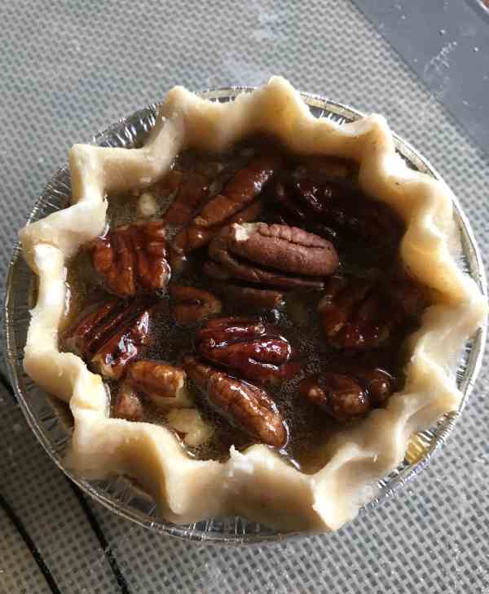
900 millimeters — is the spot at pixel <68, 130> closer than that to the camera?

Yes

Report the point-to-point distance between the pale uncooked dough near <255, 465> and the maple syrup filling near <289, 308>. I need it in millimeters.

About 43 millimeters

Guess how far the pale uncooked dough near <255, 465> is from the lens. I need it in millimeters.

About 288 millimeters

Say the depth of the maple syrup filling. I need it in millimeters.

About 311 millimeters

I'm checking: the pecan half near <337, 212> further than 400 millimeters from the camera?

No

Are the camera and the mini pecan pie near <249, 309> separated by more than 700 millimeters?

No

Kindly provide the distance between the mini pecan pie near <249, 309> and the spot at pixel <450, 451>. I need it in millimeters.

About 75 millimeters

